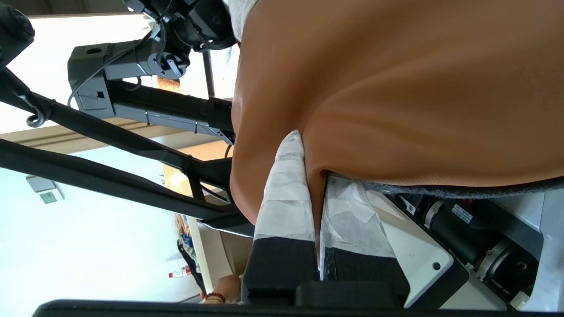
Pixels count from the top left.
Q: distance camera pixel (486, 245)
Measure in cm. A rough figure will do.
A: 50 centimeters
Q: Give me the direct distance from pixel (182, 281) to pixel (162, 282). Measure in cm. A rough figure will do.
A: 14 centimeters
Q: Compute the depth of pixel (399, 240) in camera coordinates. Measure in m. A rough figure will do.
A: 0.54 meters
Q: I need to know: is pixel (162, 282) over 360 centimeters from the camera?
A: nope
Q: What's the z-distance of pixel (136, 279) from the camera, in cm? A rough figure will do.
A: 198 centimeters
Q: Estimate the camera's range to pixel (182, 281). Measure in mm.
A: 2089 millimeters
